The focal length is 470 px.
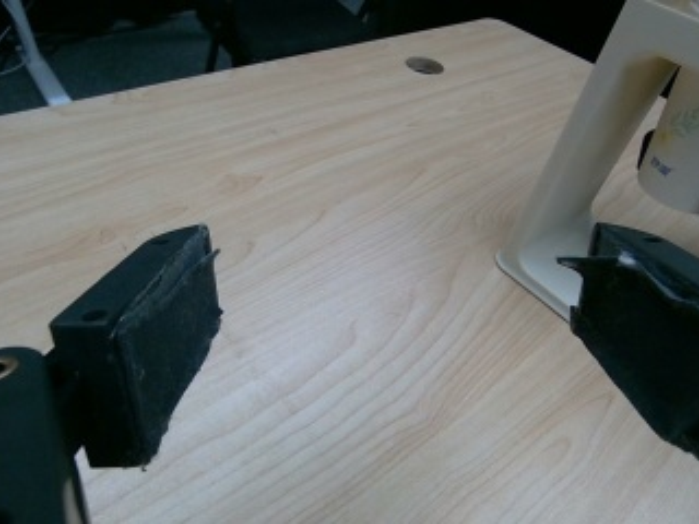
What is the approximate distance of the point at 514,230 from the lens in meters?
0.33

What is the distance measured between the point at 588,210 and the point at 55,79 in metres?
1.83

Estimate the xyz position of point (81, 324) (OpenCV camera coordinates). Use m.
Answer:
(-0.038, 0.009, 0.067)

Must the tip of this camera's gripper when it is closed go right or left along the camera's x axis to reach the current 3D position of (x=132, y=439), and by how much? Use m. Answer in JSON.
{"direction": "left", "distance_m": 0.048}

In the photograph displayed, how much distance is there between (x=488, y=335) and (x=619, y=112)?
0.15 metres

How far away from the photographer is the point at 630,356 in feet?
0.28

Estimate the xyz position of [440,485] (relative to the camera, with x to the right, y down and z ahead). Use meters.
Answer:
(0.045, 0.112, 0.234)

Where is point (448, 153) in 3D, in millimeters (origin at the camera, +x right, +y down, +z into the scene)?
(96, -104, 450)

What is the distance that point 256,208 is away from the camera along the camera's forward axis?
1.190 ft

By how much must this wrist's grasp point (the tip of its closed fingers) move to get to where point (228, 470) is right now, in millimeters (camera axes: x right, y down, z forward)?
(-72, 93, 116)

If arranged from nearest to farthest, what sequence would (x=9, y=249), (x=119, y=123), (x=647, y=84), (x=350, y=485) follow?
(x=350, y=485) < (x=647, y=84) < (x=9, y=249) < (x=119, y=123)

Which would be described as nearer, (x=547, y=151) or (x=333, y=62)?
(x=547, y=151)

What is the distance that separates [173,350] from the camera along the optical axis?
0.09 metres

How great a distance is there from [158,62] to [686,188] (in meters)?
2.06

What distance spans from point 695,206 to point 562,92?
375 mm

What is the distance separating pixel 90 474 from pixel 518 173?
40.0 centimetres

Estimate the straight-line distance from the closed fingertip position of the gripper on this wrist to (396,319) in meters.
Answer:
0.19

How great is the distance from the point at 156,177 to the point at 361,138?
187 millimetres

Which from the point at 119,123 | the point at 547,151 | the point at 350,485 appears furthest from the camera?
the point at 547,151

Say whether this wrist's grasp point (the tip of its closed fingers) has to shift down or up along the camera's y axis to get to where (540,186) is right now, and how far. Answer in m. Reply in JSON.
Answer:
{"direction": "up", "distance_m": 0.055}

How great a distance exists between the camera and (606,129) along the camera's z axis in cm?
27.1

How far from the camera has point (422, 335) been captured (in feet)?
0.98

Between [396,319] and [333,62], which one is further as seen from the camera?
[333,62]

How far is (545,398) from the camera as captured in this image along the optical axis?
27.6 cm

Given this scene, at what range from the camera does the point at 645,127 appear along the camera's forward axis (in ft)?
1.77

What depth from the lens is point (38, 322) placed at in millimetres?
273

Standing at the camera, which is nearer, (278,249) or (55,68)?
(278,249)
